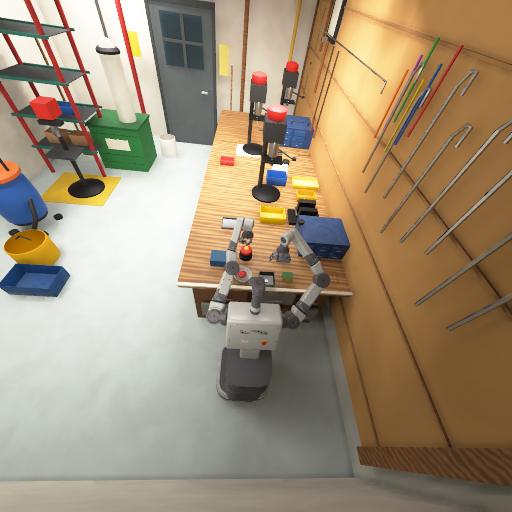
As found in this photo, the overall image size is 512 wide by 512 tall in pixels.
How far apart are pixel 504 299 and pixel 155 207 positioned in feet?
12.803

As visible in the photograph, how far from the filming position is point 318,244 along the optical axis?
2.024m

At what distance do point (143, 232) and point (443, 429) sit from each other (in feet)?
11.620

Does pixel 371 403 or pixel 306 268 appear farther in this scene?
pixel 306 268

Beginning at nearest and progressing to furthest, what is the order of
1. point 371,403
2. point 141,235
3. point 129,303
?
point 371,403, point 129,303, point 141,235

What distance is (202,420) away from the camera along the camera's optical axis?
202.1cm

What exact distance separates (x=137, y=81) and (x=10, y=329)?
4.268 meters

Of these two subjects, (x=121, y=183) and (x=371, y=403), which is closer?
(x=371, y=403)

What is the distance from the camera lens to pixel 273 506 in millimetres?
1004

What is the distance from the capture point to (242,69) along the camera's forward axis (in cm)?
397.7

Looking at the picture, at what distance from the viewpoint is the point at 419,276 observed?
125.3cm

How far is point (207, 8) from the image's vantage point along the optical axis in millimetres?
3520

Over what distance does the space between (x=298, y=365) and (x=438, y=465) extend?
1428mm

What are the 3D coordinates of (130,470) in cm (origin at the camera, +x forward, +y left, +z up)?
(177.7, 96.8, -165.5)

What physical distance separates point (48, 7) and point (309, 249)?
18.948 feet

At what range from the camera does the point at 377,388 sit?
5.040ft

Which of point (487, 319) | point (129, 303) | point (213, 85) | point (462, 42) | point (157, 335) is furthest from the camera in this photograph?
point (213, 85)

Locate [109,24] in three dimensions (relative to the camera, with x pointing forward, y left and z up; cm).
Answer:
(382.3, 243.2, 384.3)

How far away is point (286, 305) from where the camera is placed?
7.655 ft

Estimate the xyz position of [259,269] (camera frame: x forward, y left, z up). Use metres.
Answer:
(2.010, -0.031, -0.118)

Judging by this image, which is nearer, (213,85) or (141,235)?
(141,235)

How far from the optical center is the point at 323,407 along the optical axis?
2186mm

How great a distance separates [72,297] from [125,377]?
116.0 cm
